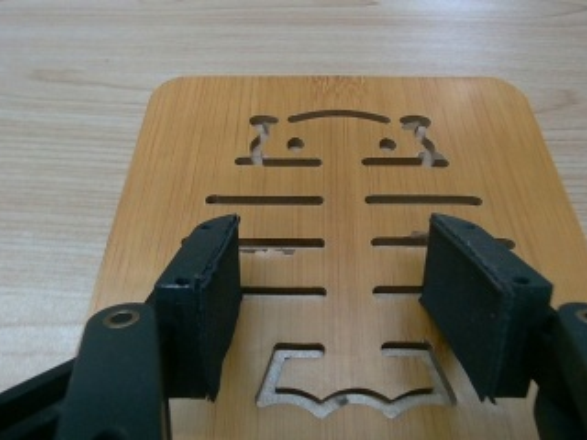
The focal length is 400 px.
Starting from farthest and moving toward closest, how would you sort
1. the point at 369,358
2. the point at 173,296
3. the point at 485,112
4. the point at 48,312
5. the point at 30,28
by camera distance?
the point at 30,28 > the point at 485,112 > the point at 48,312 > the point at 369,358 > the point at 173,296

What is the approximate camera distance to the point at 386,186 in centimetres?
11.3

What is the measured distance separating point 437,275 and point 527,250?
4.6 cm

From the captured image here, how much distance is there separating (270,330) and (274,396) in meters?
0.01

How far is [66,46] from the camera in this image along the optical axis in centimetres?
17.1

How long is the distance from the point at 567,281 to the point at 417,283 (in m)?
0.04

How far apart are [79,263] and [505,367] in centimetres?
11.2

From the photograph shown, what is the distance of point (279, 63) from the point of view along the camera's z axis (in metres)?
0.16

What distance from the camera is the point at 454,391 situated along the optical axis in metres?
0.08

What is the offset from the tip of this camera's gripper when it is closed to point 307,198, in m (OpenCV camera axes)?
(-0.007, -0.013, 0.003)

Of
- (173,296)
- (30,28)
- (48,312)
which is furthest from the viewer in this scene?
(30,28)

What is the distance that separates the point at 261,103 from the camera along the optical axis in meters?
0.15

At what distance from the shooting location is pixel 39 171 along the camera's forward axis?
13.6 cm

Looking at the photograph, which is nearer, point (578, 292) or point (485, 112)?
point (578, 292)

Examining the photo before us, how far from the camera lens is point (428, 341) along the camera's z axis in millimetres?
87

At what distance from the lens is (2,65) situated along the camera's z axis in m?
0.17

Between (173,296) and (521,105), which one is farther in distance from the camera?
(521,105)

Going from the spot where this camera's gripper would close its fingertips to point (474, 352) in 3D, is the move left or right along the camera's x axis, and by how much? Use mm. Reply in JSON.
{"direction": "right", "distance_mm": 23}

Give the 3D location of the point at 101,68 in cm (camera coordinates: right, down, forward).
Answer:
(-7.8, -6.2, 16.3)

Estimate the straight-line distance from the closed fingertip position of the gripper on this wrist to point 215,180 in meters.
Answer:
0.04

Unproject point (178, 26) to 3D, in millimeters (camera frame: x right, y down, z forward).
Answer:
(-51, -86, 178)

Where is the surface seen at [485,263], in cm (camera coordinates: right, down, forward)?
(3.4, 0.8, 6.9)

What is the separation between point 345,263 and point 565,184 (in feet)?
0.28

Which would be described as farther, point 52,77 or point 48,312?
point 52,77

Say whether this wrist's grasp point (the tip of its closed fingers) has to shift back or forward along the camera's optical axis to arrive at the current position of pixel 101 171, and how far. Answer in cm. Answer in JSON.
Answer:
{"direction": "forward", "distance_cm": 2.3}

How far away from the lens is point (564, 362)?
0.185 feet

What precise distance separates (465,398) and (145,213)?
0.324 feet
